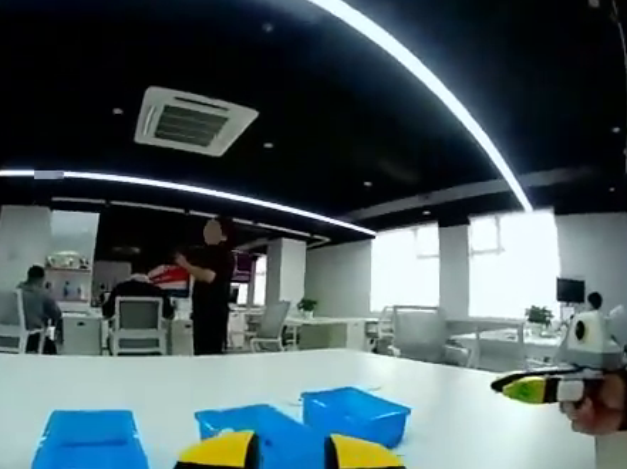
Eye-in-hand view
From where this photo was taken, how far away is point (395, 252)?
Estimated at 548 cm.
which of point (125, 253) and point (405, 269) does the camera see from farther away
Point (405, 269), I'd say.
Camera distance of point (408, 192)?
435 cm from the camera.
Point (316, 49) is how far from point (405, 269)?
Close to 426 cm.
I need to know: is point (177, 449) nearer the camera than point (175, 402) is? Return a boolean.
true
Taking depth into account, what's the distance between point (125, 253) and point (395, 252)?
About 480 cm apart.
Guess how far point (316, 49) is from the lens.
Roughly 179 cm.
